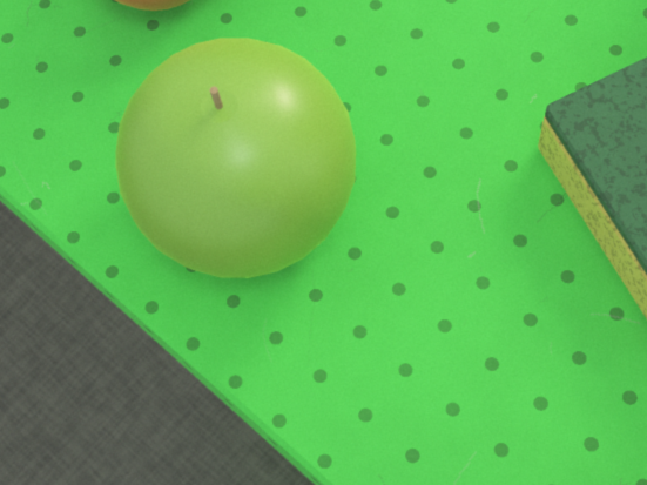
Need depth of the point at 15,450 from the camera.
128.3cm
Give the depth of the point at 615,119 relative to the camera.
39.4cm
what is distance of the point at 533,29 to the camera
44.4cm
